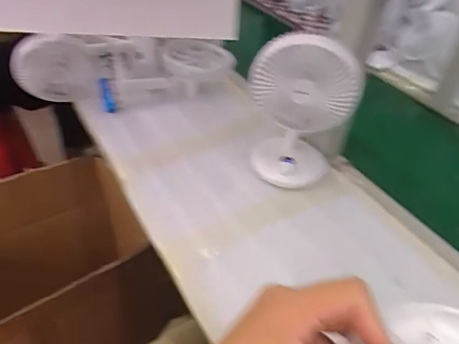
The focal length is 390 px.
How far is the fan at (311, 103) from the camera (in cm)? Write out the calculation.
Edges: (303, 32), (303, 187)
Real span ~ 21.1 cm
Span in pixels = 187 - 32 = 155 px
Distance from the camera = focal length * real span / span in pixels = 390 * 21.1 / 155 = 53.1 cm
